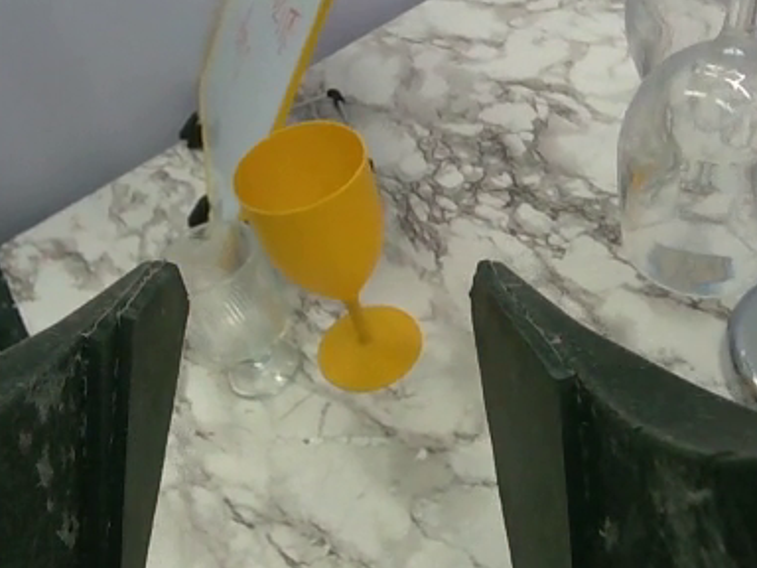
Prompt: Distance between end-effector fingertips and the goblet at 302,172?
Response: Roughly 334 mm.

